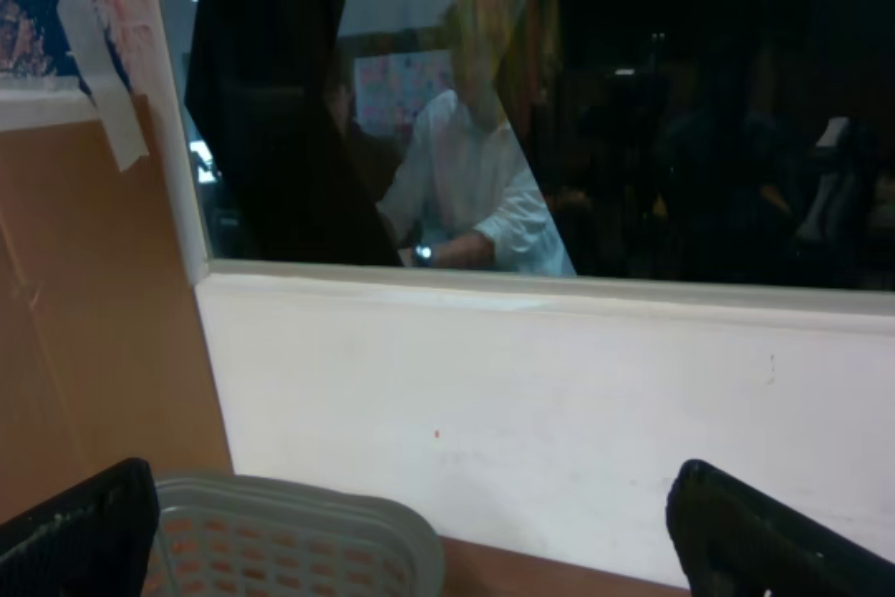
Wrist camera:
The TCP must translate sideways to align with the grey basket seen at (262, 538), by 4.9 inches left.
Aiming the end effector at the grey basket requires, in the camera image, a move down.
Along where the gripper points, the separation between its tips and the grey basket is 9.9 inches.
